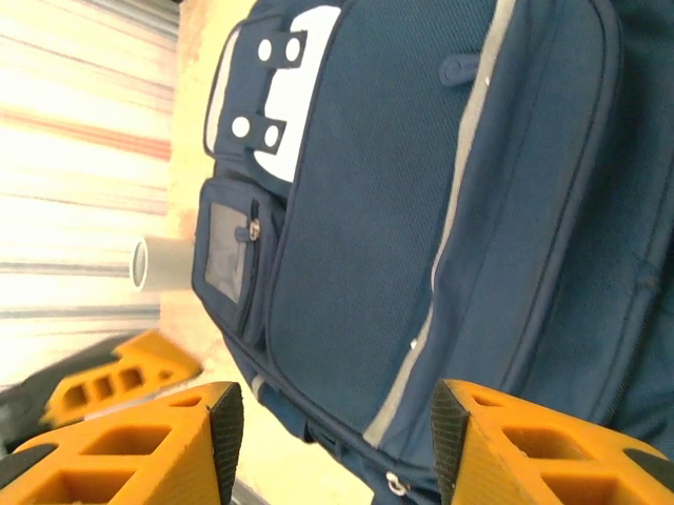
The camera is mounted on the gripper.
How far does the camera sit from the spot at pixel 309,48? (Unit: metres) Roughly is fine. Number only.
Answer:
0.27
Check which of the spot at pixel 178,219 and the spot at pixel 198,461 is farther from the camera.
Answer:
spot at pixel 178,219
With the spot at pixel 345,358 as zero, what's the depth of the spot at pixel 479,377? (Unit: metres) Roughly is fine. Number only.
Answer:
-0.06
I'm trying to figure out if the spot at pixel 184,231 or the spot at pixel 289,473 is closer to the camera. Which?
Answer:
spot at pixel 289,473
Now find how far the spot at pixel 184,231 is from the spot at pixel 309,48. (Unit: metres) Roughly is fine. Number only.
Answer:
0.44
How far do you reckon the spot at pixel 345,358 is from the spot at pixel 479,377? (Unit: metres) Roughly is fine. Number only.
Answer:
0.08
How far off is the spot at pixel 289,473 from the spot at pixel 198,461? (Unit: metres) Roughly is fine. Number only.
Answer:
0.37
